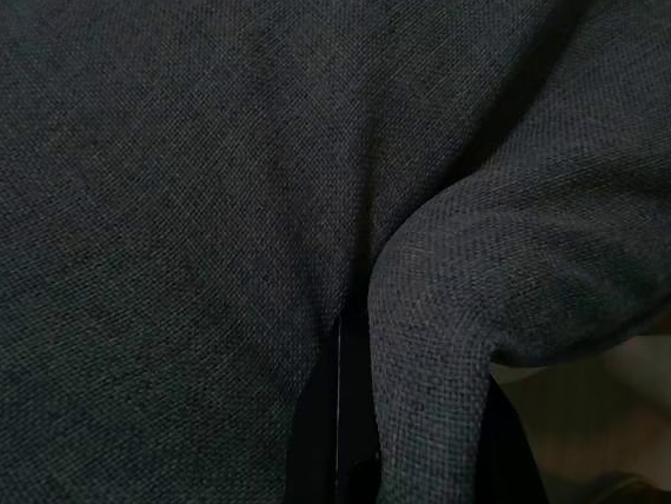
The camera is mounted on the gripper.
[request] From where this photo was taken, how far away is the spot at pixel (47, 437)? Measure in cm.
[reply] About 7.5 cm from the camera.
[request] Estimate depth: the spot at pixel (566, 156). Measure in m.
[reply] Depth: 0.088 m.
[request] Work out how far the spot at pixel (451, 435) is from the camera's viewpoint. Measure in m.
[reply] That's 0.061 m.
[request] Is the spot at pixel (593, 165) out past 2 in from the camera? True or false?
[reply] True
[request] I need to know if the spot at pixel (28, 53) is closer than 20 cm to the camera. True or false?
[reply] True
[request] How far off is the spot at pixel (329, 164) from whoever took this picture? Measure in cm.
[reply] 9.2 cm.
